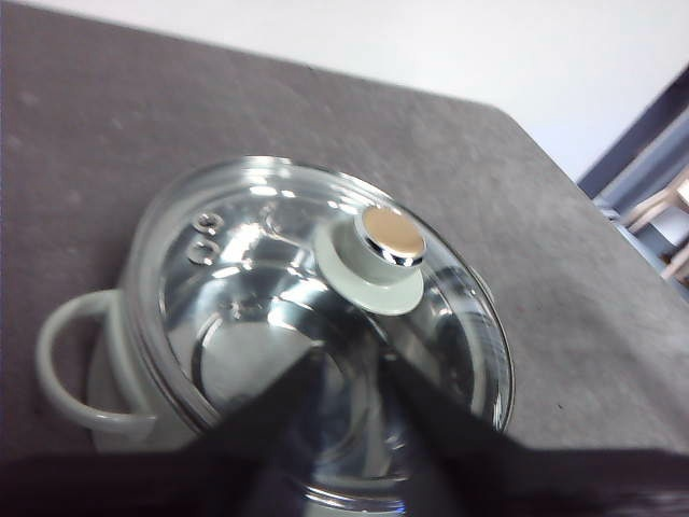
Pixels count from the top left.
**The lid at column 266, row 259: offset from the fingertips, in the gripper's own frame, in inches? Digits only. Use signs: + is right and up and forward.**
[-2.5, -2.0, 8.5]

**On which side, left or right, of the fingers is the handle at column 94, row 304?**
left

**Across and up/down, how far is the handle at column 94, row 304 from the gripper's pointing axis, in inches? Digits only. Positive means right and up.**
[-5.1, -1.4]

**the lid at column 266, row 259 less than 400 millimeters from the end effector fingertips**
Yes

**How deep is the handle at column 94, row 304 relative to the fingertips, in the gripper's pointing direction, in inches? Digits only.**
4.3

